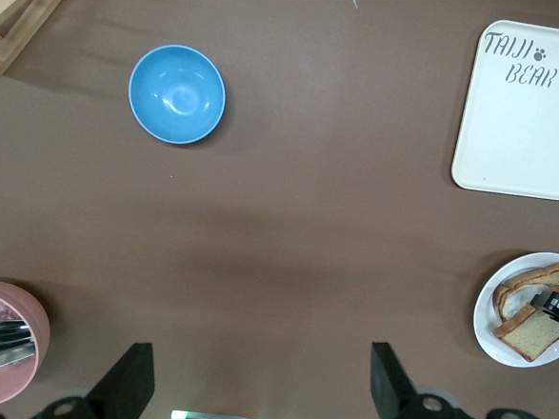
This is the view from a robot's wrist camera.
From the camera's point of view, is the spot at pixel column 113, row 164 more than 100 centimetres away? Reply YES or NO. NO
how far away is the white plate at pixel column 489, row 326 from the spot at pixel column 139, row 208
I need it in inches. 25
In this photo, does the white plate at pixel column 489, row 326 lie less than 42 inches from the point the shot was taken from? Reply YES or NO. YES
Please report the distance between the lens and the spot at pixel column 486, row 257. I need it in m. 0.65
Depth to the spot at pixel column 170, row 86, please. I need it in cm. 55
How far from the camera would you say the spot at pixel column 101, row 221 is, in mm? 609
